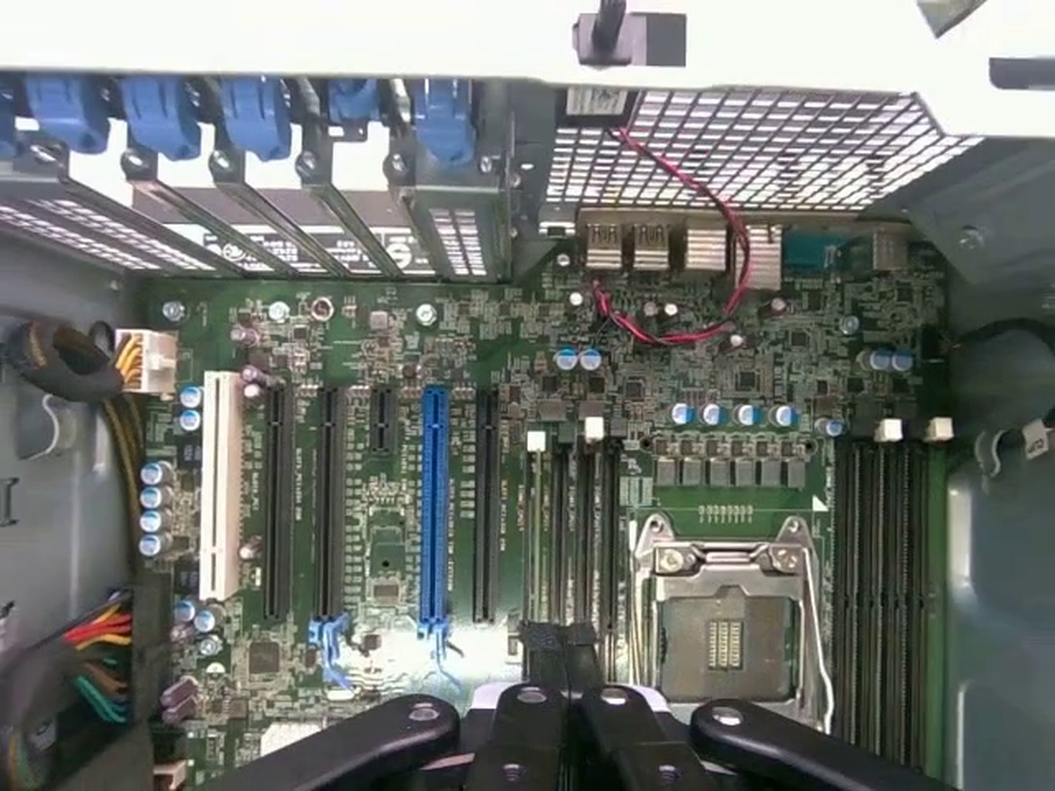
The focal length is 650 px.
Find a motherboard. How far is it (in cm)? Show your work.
Position in the image: (422, 470)
Endpoints: (159, 513), (930, 494)
Apparent size = √((930 - 159)² + (513 - 494)²) = 771 px
Real size ≈ 31.0 cm
Distance from the camera = focal length · real size / apparent size = 650 · 31.0 / 771 = 26.1 cm
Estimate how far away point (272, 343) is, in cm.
26.0
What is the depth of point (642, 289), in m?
0.26
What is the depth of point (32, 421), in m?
0.21
